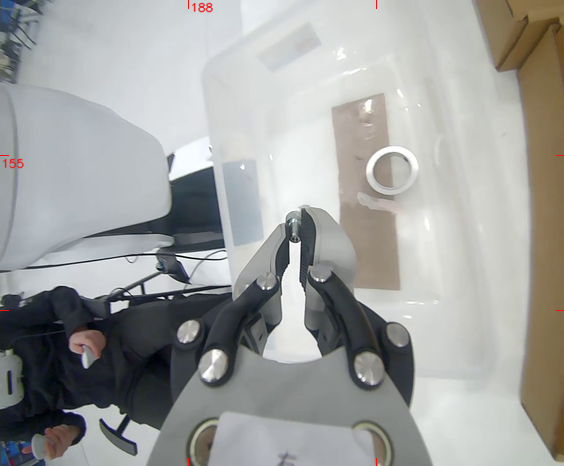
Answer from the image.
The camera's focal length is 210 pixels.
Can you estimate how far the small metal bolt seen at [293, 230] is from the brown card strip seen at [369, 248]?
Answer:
148 mm
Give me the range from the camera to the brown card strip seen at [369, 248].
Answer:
239 mm
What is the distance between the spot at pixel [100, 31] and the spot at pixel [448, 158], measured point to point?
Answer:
3077 mm
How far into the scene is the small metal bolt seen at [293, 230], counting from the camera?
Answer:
123 mm
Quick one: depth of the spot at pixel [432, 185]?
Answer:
212 mm
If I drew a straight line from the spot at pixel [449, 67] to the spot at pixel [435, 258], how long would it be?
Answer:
193 mm
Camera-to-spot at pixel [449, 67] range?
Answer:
201 mm
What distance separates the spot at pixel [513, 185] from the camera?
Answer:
185 mm
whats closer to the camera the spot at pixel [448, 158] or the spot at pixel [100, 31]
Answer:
The spot at pixel [448, 158]
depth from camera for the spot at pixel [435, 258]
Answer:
213 mm
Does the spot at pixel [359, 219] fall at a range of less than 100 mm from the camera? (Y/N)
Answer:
N
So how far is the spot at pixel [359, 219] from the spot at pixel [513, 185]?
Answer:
140 mm
